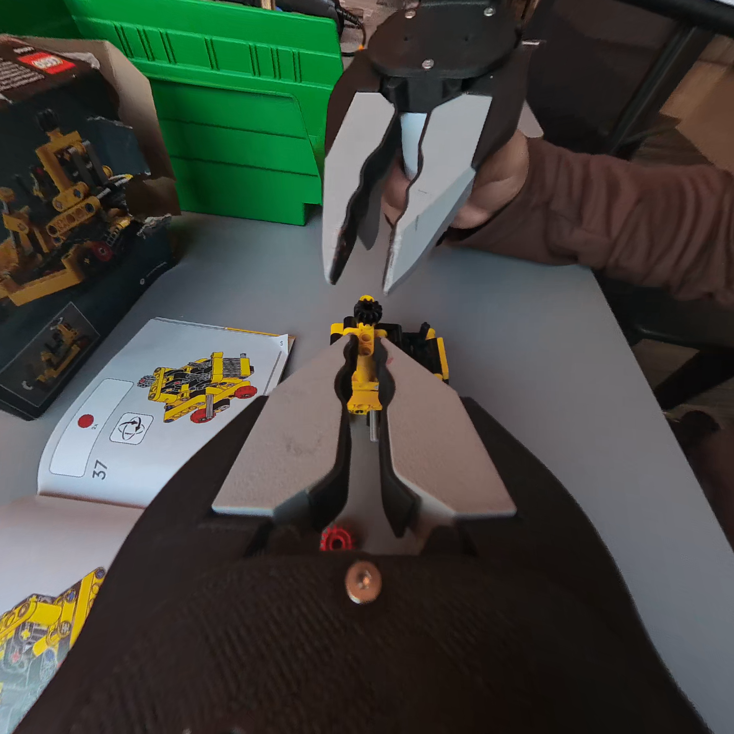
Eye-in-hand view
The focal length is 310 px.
<question>The spot at pixel column 163, row 457 and the spot at pixel column 232, row 293: how much farther off is the second one, in cm? Answer in a sentence.</question>
<answer>The gap is 8.1 cm.</answer>
<question>How much distance separates the camera from the spot at pixel column 68, row 644, in cm? Tell me briefly.</question>
<answer>About 11.3 cm.</answer>
<question>Tell me how far into the scene the spot at pixel column 332, row 74 sits, measured from the camera. Give it in cm. Answer in a sentence.</question>
<answer>The camera is 34.1 cm from the spot at pixel column 332, row 74.</answer>
<question>What's the distance to the spot at pixel column 528, row 186 from the camera position, in cm? Tell me briefly.</question>
<answer>About 23.4 cm from the camera.</answer>
